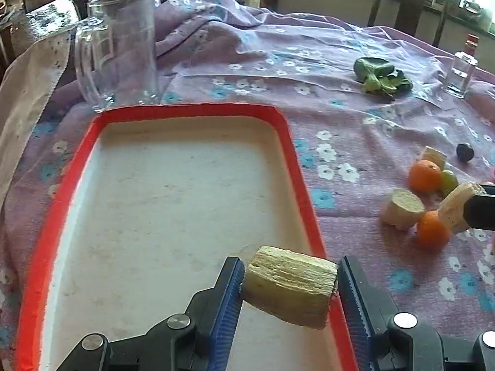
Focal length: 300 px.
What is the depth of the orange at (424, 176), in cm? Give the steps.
Actual size ~ 3.5 cm
Edges: (424, 159), (424, 193)
Size in pixels = 193 - 159 = 34 px
Depth = focal length * actual size / size in pixels = 300 * 3.5 / 34 = 30.9 cm
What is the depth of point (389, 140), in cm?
36.0
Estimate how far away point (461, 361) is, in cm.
6.2
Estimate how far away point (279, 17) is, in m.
0.757
